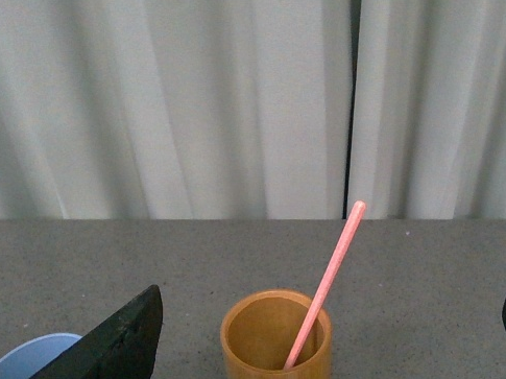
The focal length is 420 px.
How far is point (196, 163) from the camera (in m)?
0.628
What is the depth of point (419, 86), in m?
0.588
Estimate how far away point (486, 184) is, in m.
0.675
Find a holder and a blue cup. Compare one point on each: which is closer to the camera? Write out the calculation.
Holder: pixel (274, 372), depth ≈ 27.4 cm
Blue cup: pixel (15, 368), depth ≈ 32.3 cm
Comparison: 27.4 < 32.3
Closer to the camera: holder
